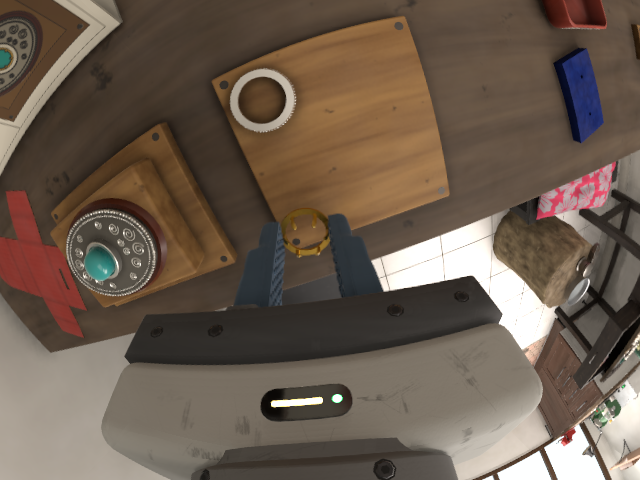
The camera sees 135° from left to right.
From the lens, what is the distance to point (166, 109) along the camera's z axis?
0.155m

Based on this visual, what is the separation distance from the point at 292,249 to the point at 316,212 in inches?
1.15

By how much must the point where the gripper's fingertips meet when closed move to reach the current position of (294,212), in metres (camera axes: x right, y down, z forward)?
(-0.006, -0.012, -0.006)

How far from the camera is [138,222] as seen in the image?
5.81 inches

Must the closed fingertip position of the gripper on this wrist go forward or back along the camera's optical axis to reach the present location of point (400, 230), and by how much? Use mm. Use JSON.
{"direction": "forward", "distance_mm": 53}

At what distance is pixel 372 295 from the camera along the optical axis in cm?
7.7

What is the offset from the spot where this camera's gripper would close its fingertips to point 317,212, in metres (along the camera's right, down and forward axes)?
(0.007, -0.012, -0.005)

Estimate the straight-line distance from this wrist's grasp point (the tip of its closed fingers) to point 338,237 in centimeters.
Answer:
3.5

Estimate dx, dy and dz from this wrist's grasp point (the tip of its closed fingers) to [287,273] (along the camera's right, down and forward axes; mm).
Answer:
(-19, 33, 66)

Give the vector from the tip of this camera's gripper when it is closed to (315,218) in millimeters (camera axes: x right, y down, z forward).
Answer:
(6, -8, -9)

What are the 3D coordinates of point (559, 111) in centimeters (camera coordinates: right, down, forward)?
(22.5, -12.1, 16.4)

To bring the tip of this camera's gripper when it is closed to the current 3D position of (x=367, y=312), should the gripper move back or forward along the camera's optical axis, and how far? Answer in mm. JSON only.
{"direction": "back", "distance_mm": 92}

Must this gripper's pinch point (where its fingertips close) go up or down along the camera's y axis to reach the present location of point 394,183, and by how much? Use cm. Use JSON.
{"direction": "up", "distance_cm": 3.5}

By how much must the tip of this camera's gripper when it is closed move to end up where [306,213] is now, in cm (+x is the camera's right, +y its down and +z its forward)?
(0.1, -1.1, -0.5)

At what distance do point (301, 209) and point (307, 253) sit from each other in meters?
0.031

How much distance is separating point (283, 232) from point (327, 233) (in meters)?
0.027

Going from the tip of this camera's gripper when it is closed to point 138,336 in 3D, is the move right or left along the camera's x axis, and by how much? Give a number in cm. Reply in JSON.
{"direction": "left", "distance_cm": 4.8}

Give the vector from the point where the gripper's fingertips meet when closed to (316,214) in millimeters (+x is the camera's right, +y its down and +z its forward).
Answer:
(7, -11, -4)

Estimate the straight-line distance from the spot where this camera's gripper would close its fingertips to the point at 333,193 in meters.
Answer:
0.039

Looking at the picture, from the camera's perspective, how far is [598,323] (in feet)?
4.552
